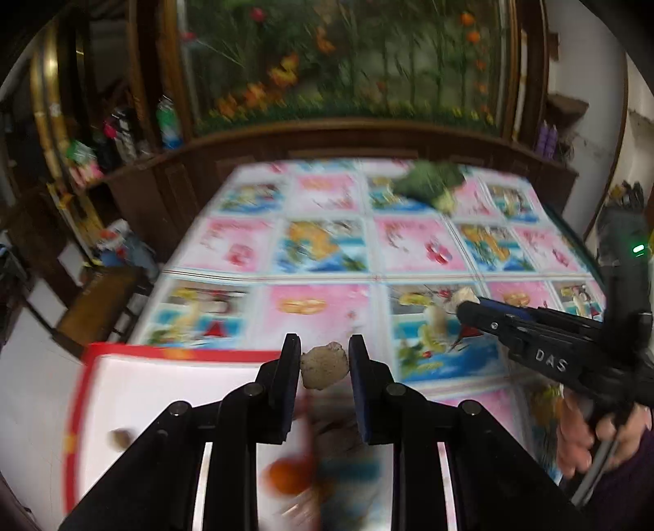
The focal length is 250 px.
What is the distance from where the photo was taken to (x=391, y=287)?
0.297 m

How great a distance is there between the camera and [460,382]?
207 millimetres

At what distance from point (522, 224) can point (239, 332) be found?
0.545 m

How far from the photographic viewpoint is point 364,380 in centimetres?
8.4

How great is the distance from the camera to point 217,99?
994 millimetres

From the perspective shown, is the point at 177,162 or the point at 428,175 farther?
the point at 177,162

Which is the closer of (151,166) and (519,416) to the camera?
(519,416)

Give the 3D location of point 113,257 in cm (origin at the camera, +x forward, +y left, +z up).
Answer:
(114.2, 129.1, 11.7)

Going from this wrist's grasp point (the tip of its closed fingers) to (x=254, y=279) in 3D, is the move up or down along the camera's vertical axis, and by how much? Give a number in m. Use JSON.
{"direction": "up", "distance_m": 0.030}

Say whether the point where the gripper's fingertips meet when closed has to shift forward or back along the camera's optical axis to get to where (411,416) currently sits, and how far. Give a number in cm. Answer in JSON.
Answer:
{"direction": "back", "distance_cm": 6.7}

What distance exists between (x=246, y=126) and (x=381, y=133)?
0.675 m

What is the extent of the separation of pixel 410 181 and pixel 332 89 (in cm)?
95.1

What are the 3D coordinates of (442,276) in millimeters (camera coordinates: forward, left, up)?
(305, -154, 0)

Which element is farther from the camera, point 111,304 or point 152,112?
point 152,112

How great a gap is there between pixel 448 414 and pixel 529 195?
25.87 inches

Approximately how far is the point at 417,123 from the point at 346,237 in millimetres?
1069

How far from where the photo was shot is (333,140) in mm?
1090

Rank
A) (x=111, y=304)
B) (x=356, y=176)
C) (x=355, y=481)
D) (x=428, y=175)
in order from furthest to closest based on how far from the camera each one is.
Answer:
(x=111, y=304)
(x=356, y=176)
(x=428, y=175)
(x=355, y=481)

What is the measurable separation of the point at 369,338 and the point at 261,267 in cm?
17.2

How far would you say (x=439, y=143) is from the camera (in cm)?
105.9

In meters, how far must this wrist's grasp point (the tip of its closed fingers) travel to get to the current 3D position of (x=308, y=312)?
0.151

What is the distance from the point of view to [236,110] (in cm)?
102.6

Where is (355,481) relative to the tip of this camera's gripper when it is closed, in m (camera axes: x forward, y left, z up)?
(0.023, -0.025, -0.132)

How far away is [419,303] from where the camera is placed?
0.915 feet

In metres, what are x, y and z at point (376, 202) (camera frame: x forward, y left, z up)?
(0.440, -0.095, 0.134)

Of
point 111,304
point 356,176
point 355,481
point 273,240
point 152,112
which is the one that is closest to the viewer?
point 355,481

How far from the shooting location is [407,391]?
0.075 meters
